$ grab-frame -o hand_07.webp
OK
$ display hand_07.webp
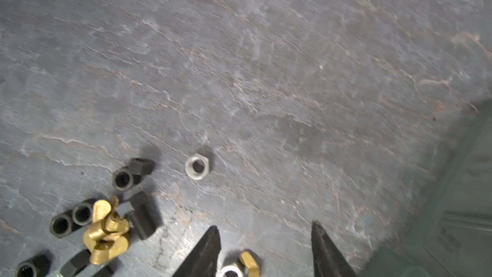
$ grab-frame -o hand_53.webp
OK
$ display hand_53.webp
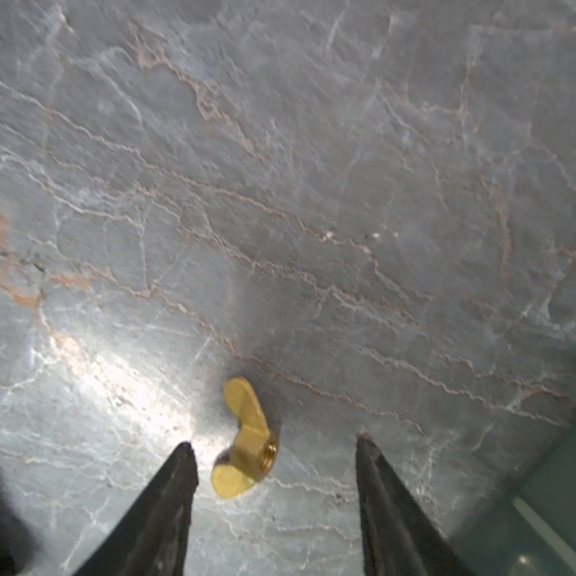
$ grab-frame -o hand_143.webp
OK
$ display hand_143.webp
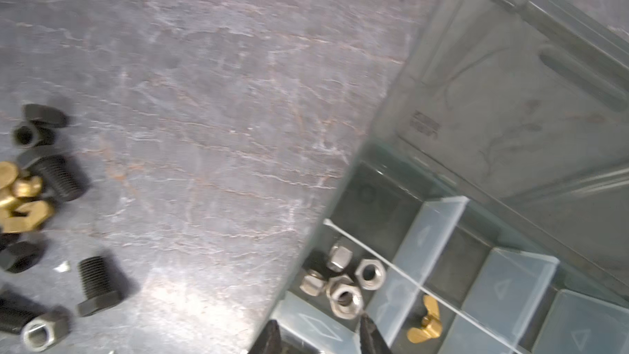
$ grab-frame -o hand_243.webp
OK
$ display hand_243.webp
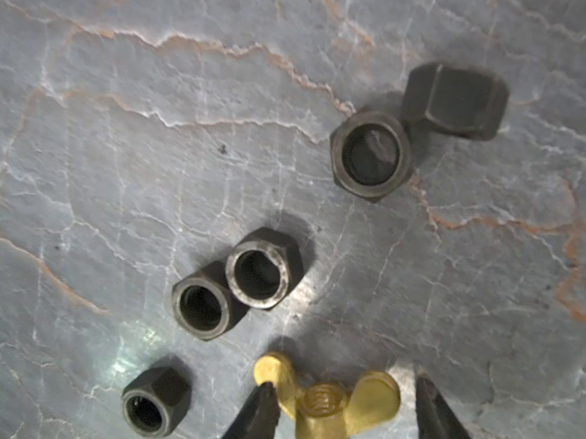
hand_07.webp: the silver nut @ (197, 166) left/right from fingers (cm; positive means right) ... -7.3
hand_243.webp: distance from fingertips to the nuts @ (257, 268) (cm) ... 5.1
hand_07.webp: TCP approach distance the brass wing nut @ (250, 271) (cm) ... 4.4
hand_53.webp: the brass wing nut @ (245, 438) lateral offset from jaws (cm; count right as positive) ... -1.2
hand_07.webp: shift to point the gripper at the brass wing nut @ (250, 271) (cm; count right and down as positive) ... [-1.5, +10.7]
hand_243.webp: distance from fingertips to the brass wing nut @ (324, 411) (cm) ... 0.9
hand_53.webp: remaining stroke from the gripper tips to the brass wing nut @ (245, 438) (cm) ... 1.2
